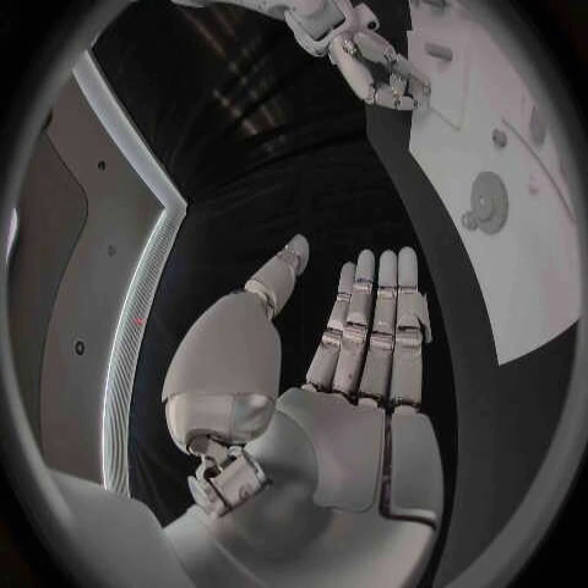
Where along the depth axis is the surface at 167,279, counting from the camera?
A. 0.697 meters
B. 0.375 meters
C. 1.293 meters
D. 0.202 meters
C
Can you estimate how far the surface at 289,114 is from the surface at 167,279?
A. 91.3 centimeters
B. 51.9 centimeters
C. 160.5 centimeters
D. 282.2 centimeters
C
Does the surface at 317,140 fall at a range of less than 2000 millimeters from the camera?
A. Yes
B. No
A
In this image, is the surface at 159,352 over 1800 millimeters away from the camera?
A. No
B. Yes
A
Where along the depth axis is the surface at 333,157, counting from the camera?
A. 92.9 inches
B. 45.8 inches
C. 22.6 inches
B
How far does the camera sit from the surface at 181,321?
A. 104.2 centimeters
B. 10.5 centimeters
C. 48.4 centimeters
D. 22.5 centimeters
A
